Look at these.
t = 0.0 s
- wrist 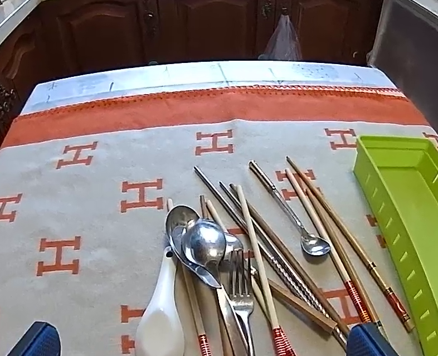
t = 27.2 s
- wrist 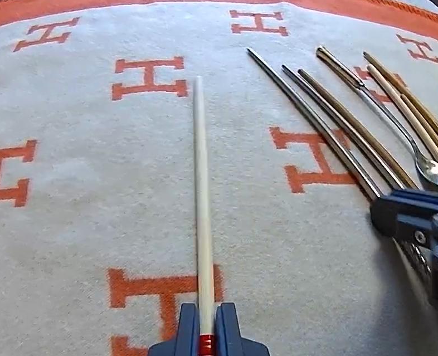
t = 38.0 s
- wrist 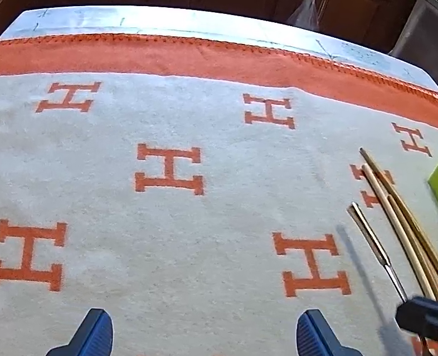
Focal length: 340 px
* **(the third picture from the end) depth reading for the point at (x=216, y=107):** 0.478 metres
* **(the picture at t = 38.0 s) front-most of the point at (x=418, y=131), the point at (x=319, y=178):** the point at (x=319, y=178)
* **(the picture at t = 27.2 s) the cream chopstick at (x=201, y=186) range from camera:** 0.159 metres
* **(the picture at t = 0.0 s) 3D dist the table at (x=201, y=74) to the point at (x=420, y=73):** 0.687 metres
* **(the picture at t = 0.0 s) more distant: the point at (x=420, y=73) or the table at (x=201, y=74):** the point at (x=420, y=73)
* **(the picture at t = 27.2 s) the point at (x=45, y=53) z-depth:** 0.222 metres
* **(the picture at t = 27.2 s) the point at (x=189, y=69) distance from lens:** 0.214 metres
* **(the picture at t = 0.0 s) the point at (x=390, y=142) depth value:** 0.381 metres
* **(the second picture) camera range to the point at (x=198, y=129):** 0.181 metres
